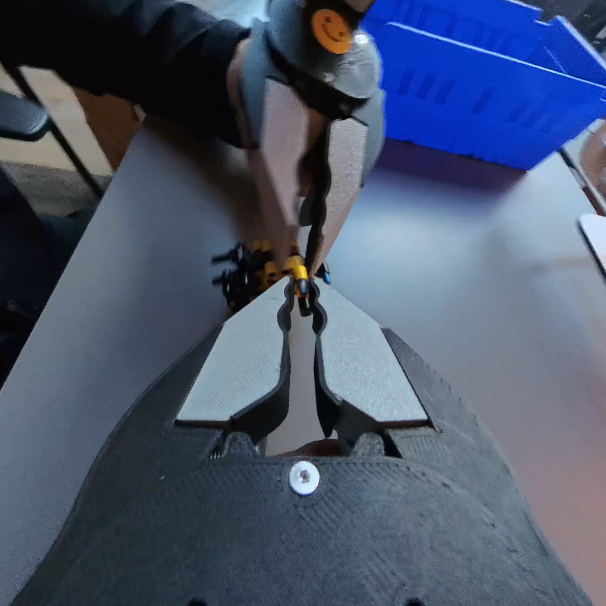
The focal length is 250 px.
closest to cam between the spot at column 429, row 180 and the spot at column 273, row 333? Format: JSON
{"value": "spot at column 273, row 333"}
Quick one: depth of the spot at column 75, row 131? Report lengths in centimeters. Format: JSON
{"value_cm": 123.6}
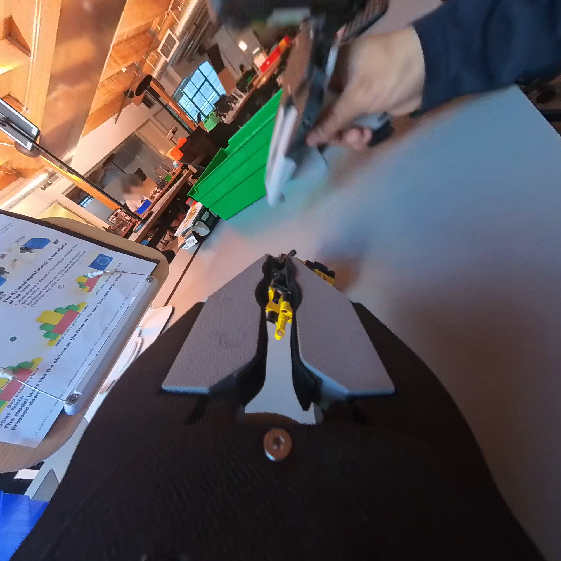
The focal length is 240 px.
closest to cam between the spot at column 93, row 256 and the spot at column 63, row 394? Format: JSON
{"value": "spot at column 63, row 394"}
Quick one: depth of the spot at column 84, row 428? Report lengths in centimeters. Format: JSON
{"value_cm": 42.3}
